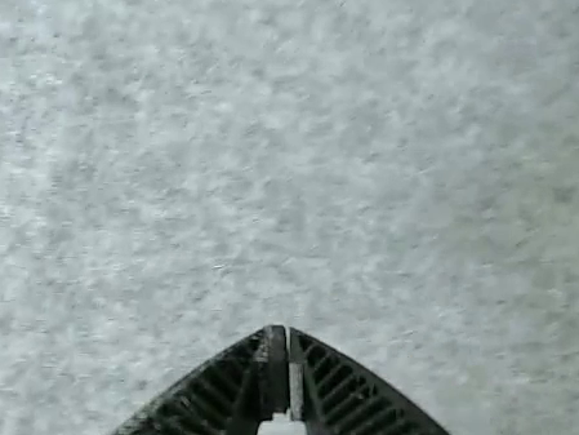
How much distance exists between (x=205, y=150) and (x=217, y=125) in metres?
0.010

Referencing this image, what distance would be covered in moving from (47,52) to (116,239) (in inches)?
2.97

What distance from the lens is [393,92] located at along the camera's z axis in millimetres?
232

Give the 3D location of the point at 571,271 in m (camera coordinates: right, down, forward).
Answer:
(0.115, 0.022, 0.235)

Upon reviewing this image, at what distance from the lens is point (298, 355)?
11.9 cm

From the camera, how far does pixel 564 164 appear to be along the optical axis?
0.773 feet

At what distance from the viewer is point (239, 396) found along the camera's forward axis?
10.5cm

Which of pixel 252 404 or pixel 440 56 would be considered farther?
pixel 440 56

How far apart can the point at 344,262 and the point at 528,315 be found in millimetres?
78

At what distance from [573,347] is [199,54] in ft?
0.616

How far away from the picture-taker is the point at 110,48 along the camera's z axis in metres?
0.227

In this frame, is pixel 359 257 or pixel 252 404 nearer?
pixel 252 404

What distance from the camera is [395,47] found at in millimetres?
231

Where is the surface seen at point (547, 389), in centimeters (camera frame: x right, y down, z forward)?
(10.4, 6.9, 23.0)

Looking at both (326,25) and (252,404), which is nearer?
(252,404)

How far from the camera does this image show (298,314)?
0.230 m

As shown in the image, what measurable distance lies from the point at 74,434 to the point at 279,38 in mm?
170

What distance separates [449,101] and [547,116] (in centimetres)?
4.0

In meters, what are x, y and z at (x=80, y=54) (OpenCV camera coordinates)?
(-0.078, -0.061, 0.227)

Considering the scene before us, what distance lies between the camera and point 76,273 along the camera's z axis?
0.747 feet

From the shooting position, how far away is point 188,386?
106mm
